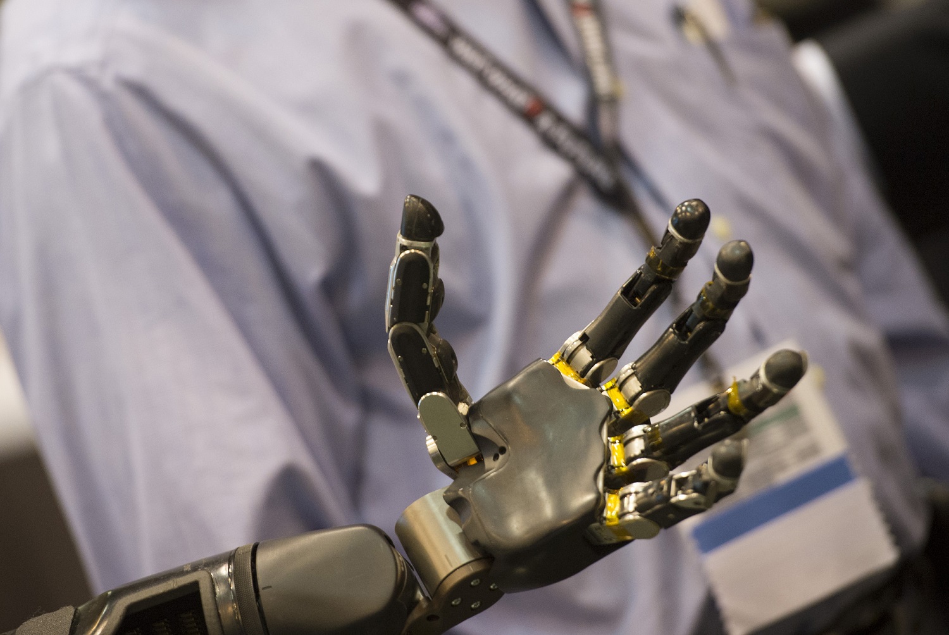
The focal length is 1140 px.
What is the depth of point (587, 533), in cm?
52.1
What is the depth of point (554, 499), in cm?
51.3
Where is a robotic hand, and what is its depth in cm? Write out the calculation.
Pixel: (570, 422)
Edges: (431, 456), (801, 353)
Span in pixels = sqrt((801 - 431)^2 + (456 - 353)^2) = 384 px
Actual span: about 17.8 cm
Distance from the camera = focal length * actual span / span in pixels = 1140 * 17.8 / 384 = 52.8 cm
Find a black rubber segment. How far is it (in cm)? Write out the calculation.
Pixel: (415, 362)
Edges: (398, 325), (430, 391)
Span in pixels = sqrt((430 - 398)^2 + (391 - 325)^2) = 73 px
Actual span: about 3.4 cm
Distance from the camera = focal length * actual span / span in pixels = 1140 * 3.4 / 73 = 53.1 cm
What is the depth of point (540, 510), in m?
0.514
